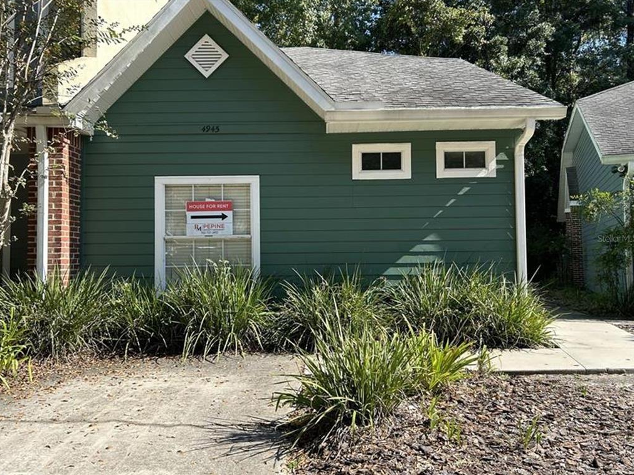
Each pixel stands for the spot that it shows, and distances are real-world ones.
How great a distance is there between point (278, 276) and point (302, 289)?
1.40ft

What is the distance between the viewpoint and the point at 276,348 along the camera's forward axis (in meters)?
6.32

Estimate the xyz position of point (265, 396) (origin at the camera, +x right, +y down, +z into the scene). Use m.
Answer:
(-0.47, 1.45, 4.66)

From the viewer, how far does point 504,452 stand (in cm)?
335

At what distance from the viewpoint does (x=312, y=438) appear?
12.0 feet

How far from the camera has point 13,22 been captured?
6.55m

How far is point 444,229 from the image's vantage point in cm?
776

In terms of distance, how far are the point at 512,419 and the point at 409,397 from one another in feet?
2.54

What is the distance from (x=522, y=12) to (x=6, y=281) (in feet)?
71.5

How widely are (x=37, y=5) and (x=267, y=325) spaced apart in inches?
205

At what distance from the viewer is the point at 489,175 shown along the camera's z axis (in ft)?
25.4

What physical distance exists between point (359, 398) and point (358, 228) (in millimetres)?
4277

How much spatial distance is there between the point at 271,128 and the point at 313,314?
3.02 meters

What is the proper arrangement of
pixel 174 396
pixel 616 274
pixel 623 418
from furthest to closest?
pixel 616 274 → pixel 174 396 → pixel 623 418

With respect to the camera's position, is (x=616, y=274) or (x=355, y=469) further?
(x=616, y=274)

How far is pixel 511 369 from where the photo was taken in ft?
17.5

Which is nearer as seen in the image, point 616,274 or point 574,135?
point 616,274

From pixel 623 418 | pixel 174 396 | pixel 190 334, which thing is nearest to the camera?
pixel 623 418

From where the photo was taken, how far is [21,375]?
5.32m

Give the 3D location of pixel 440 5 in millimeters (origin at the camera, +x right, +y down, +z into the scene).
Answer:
(4623, -8692, 19231)

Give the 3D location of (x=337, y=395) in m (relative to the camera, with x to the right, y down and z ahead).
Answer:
(0.15, 1.14, 3.73)

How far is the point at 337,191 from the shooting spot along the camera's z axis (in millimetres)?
7769

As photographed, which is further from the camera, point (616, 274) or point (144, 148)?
point (616, 274)
